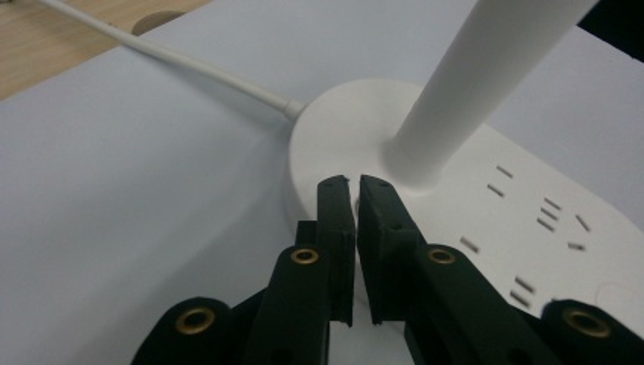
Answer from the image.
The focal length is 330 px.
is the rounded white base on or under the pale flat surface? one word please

on

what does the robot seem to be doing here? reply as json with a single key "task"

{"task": "reaching toward the white lamp-like object"}

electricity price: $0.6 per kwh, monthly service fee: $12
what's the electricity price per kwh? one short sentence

the electricity price is $0.6 per kwh.

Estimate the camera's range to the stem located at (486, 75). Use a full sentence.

From the lens, the stem located at (486, 75) is about 86 millimetres away.

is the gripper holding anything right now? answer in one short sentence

it doesn't look like it's holding anything.

